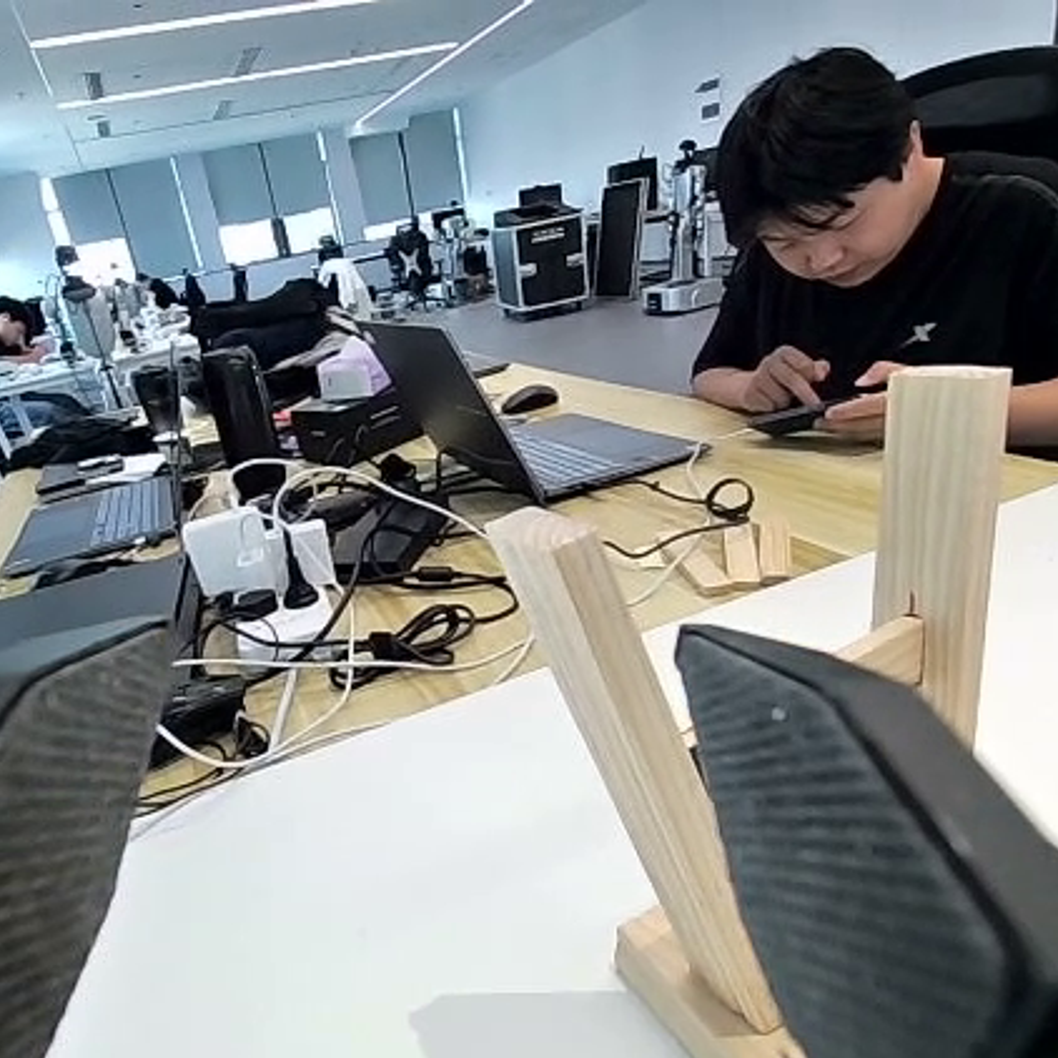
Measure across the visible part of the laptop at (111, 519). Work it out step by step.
Actual size: about 23.0 cm
Opposite edges: (16, 544), (174, 504)
Size in pixels = sqrt((174 - 16)^2 + (544 - 504)^2) = 163 px
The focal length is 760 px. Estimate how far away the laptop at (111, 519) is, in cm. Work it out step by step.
Distance = focal length * actual size / size in pixels = 760 * 23.0 / 163 = 107.2 cm
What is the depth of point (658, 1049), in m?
0.308
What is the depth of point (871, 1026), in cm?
6.2
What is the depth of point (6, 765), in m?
0.066
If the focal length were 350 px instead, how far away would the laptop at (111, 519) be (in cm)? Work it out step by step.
Distance = focal length * actual size / size in pixels = 350 * 23.0 / 163 = 49.4 cm
